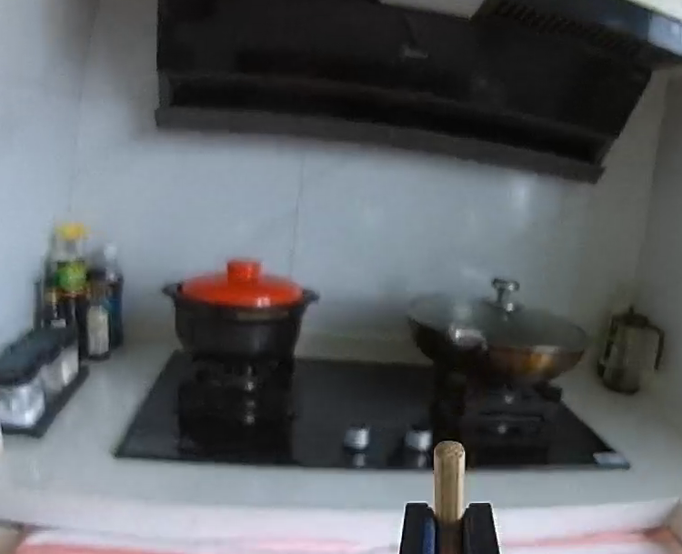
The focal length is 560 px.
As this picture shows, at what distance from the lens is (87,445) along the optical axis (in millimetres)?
694

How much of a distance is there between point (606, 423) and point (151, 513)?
2.596ft

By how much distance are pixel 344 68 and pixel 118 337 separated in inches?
26.30

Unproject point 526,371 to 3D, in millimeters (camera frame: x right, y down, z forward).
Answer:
(277, 139, 804)

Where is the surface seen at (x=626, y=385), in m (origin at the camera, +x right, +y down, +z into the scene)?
(0.629, 0.227, 1.110)

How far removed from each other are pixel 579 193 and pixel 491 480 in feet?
2.426

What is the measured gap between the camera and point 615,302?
1209mm

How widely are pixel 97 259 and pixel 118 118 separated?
0.943 feet

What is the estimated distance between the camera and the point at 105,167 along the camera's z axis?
1.078m

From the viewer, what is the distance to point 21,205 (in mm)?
849

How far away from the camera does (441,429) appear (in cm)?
83.9

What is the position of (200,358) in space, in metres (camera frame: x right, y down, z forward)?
(-0.220, 0.120, 0.849)

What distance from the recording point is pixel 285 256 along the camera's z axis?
1147 millimetres

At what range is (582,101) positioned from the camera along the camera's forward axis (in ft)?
3.178

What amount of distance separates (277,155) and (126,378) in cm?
51.3

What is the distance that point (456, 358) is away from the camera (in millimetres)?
833

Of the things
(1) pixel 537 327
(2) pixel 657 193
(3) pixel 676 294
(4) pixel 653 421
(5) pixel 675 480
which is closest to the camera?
(5) pixel 675 480

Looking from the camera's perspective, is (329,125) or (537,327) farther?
(329,125)

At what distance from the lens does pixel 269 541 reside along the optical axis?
1.957 feet

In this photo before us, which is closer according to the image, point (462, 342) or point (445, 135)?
point (462, 342)

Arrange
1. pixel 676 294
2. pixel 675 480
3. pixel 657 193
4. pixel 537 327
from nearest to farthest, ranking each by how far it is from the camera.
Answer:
pixel 675 480 < pixel 537 327 < pixel 676 294 < pixel 657 193

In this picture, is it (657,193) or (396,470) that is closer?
(396,470)

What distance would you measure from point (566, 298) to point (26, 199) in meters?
1.128
